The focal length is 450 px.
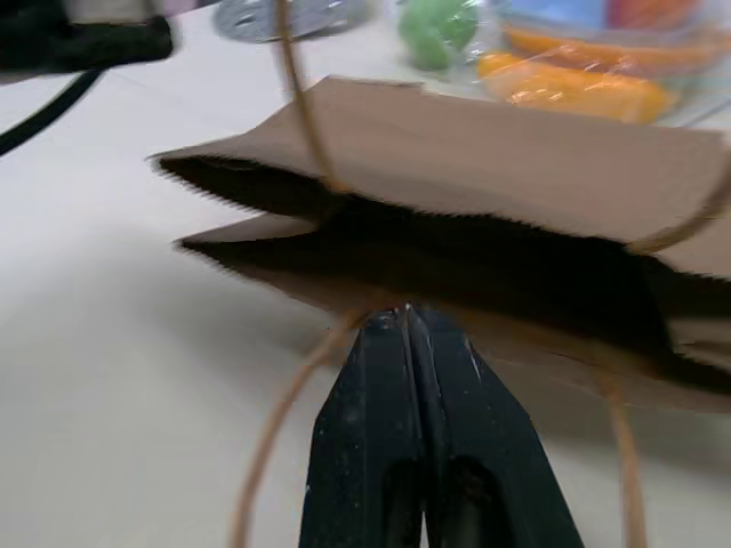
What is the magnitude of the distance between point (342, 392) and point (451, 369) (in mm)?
17

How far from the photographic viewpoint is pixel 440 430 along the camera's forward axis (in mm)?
62

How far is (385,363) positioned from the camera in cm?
7.1

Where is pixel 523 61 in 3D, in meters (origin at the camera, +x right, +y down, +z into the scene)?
(0.133, -0.172, 0.361)

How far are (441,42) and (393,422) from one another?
0.427m

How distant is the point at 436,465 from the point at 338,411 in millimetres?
16

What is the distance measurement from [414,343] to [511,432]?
21mm

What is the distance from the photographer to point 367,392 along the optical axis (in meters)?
0.066

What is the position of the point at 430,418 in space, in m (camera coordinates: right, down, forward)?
(0.010, 0.021, 0.065)

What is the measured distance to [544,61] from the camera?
1.166ft

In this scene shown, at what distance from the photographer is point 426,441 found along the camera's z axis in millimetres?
63

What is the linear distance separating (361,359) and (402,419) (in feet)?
0.043

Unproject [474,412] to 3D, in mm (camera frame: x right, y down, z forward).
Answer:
(16, 20, 63)

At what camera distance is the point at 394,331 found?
3.12 inches

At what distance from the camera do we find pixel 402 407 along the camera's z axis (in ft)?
0.212

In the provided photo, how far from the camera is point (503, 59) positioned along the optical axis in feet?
1.235

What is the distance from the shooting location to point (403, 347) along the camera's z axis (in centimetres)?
7.5
